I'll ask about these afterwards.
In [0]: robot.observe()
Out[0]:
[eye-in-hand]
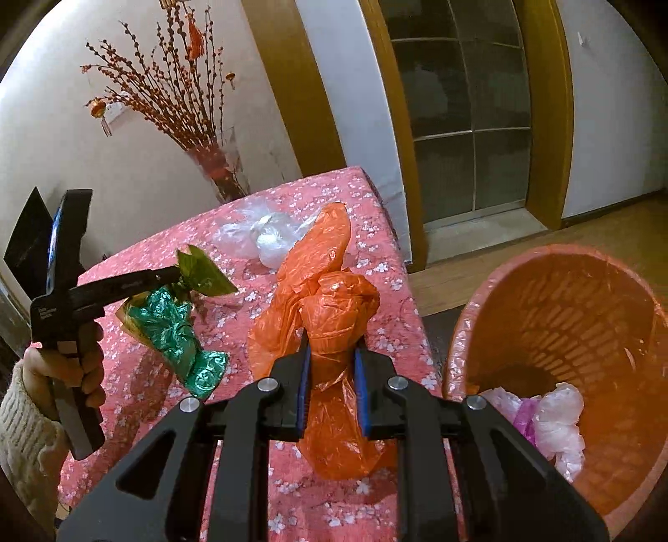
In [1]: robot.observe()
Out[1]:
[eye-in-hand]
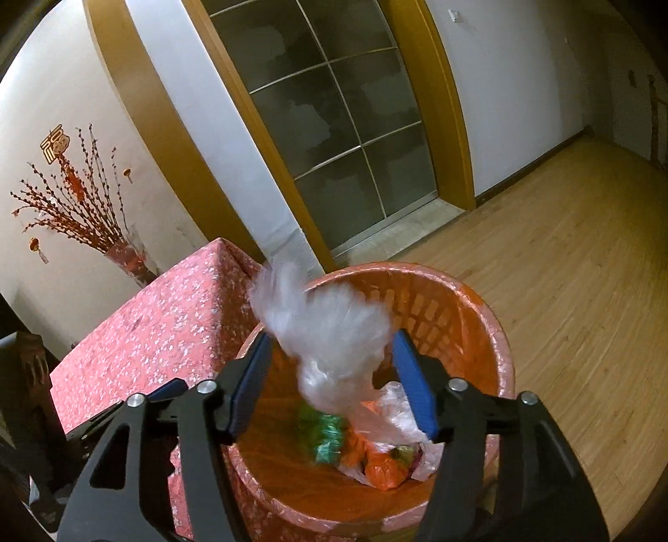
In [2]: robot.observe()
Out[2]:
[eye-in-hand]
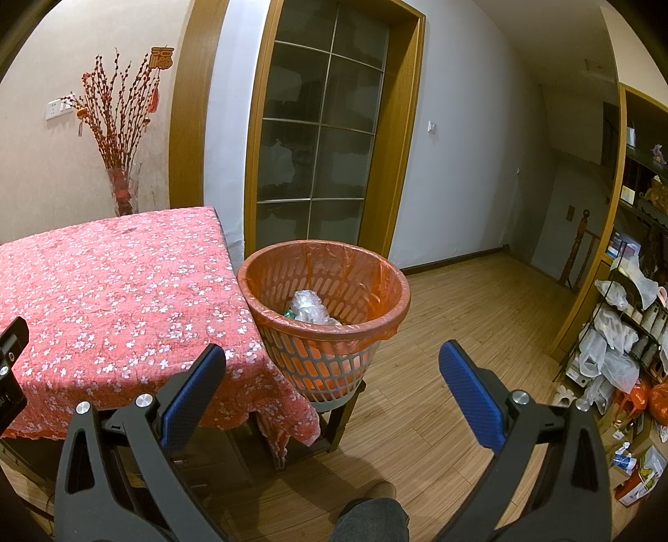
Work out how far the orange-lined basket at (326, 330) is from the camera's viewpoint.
Roughly 29.8 cm.
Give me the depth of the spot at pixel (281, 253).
It's 49.8 cm away.
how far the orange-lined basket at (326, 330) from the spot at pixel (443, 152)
approx 192.0 cm
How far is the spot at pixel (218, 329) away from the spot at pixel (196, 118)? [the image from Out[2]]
Roughly 101.1 cm in a straight line.
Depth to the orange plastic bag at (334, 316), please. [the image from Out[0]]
Looks like 10.0 cm.
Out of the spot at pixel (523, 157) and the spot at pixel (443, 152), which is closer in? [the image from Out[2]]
The nearer one is the spot at pixel (443, 152).
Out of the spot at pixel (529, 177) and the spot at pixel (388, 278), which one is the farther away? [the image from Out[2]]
The spot at pixel (529, 177).
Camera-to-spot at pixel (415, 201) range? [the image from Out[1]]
That's 161.9 cm.
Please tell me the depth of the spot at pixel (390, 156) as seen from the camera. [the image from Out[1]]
Somewhere near 138.3 cm.
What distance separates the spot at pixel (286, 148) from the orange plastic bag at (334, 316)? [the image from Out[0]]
Best guess: 85.9 cm.
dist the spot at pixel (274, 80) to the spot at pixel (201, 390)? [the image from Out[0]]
84.9 cm
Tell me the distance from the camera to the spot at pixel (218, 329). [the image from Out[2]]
Close to 25.3 cm.
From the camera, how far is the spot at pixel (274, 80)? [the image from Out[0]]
Estimated at 63.8 cm.
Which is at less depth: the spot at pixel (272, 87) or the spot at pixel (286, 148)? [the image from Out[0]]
The spot at pixel (272, 87) sits closer.
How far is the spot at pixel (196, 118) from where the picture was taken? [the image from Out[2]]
Approximately 82.7 cm.
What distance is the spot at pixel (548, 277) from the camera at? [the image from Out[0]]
Its depth is about 20.6 cm.
